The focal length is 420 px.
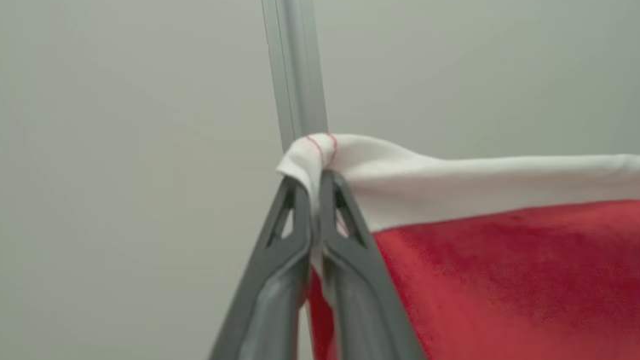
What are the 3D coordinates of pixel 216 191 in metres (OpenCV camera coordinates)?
(-0.128, 0.013, 0.522)

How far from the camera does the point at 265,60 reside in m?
0.53

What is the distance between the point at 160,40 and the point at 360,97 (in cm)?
27.9

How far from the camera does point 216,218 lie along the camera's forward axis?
1.727 feet

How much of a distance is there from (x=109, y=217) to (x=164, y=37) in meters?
0.21

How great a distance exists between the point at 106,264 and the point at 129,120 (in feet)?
0.54

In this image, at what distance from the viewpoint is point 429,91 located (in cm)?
64.9

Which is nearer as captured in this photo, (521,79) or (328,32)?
(328,32)

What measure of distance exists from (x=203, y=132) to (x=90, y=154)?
0.407 ft

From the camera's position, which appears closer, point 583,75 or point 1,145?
point 1,145

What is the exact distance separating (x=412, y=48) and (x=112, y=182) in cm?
45.5

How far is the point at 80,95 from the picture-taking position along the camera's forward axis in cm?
43.8

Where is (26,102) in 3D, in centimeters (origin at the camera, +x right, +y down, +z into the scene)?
(-29.9, -7.9, 41.6)

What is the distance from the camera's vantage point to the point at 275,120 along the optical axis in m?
0.55

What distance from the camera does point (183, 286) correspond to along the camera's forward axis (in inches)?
20.40

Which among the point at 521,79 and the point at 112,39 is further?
the point at 521,79

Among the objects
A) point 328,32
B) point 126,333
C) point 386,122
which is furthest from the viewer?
point 386,122

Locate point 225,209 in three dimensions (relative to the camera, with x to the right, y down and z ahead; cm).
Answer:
(-11.9, 3.6, 53.0)

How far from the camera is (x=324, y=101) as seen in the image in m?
0.58

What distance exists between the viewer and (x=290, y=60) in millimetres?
546

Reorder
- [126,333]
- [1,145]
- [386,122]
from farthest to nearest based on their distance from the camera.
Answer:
[386,122] → [126,333] → [1,145]

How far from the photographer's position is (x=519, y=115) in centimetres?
72.4
